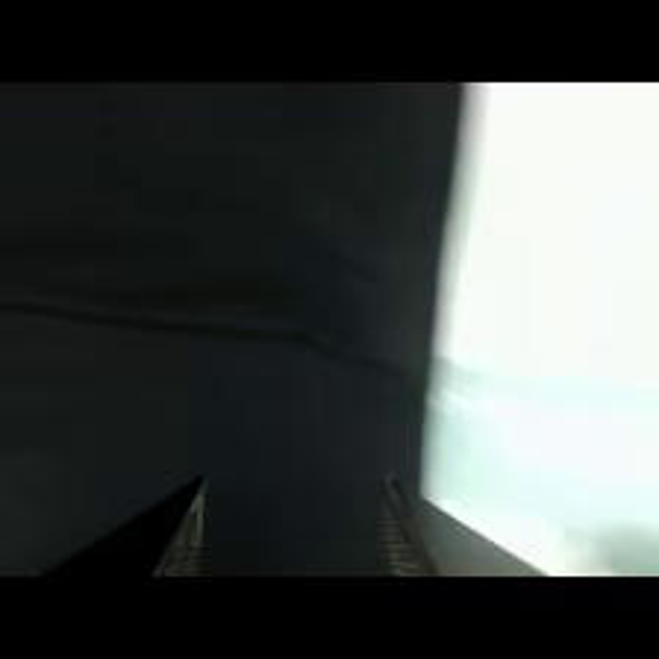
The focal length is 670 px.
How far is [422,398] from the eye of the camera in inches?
11.30

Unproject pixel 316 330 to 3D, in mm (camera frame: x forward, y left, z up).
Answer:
(279, -12, 15)

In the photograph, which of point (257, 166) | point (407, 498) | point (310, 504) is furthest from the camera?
point (310, 504)

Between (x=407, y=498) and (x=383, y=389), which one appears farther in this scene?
(x=383, y=389)

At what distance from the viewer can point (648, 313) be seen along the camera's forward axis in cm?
24.5

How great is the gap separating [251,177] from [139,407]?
0.132 m

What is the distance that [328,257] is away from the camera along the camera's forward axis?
0.259 meters

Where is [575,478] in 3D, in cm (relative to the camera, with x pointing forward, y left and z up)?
(29.5, -12.6, -4.9)

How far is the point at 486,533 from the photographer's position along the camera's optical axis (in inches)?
12.74

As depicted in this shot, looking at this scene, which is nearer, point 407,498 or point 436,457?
point 407,498

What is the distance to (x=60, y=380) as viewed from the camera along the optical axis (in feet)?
1.073

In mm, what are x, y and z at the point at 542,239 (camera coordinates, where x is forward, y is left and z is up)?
(237, -90, 44)

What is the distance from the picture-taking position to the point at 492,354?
268 millimetres

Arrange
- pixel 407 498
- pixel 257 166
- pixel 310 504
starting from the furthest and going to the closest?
pixel 310 504 → pixel 257 166 → pixel 407 498

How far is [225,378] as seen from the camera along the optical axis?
0.304m

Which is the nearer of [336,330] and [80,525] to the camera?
[336,330]

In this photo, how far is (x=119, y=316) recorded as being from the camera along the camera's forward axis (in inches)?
11.71

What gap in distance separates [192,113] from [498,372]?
0.154m

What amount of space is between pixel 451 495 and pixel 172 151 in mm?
195

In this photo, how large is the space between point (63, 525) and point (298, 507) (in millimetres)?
143

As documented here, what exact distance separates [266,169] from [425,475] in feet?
0.512

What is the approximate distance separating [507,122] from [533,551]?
20.4 cm

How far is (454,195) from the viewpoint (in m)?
0.234
